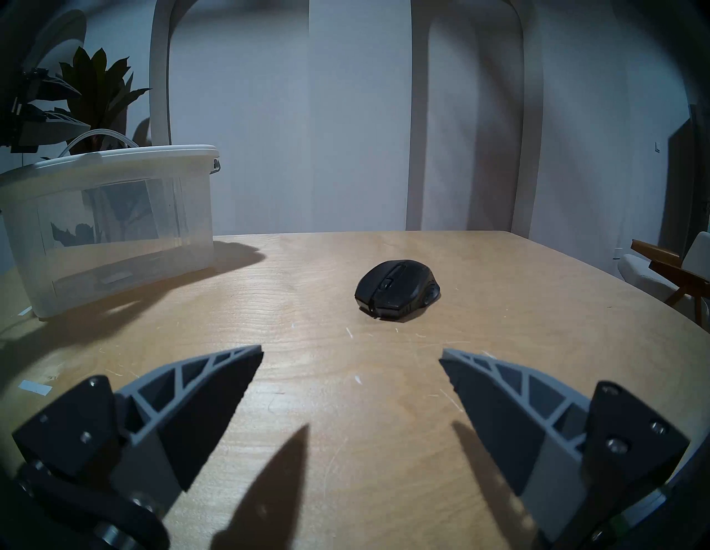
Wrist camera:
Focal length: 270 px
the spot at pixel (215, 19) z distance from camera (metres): 1.162
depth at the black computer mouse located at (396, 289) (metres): 0.249
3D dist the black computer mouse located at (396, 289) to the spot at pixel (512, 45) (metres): 2.041
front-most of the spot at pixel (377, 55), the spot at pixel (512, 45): spot at pixel (377, 55)
